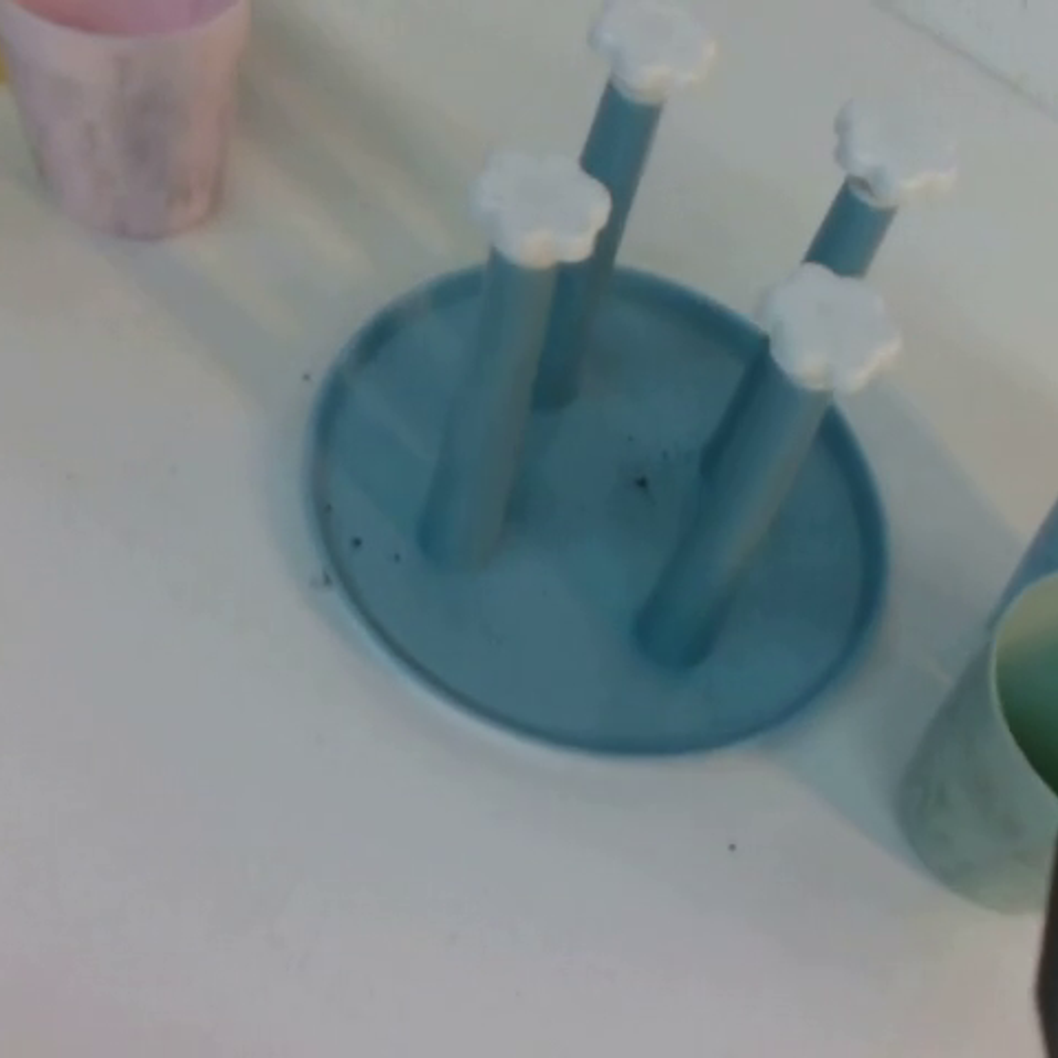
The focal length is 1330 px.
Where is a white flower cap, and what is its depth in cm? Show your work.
Location: (541, 210)
Edge pixels: (479, 179), (596, 237)
Size in pixels = √((596 − 479)² + (237 − 179)²) = 131 px
Real size ≈ 2.8 cm
Distance from the camera = focal length × real size ÷ size in pixels = 1330 × 2.8 ÷ 131 = 28.4 cm
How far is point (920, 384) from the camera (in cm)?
50.0
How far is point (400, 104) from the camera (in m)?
0.504
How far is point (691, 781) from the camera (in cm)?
38.5
